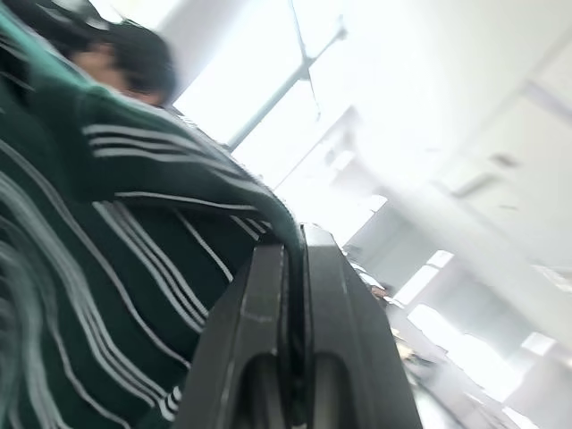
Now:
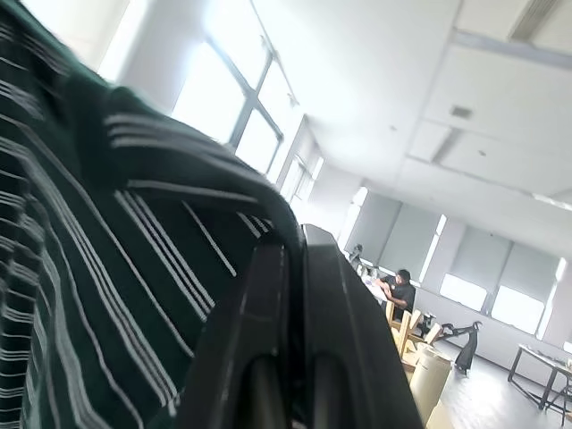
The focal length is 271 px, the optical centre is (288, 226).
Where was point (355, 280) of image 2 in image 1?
on the gripper
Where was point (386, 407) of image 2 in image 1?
on the gripper
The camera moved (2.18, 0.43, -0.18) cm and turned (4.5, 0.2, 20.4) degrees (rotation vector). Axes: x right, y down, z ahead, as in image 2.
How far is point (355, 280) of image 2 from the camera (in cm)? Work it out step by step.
In image 1: it moves with the camera, so can't triangulate
Depth: about 6.6 cm
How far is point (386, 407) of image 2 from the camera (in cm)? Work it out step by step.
In image 1: it moves with the camera, so can't triangulate
Depth: about 5.0 cm
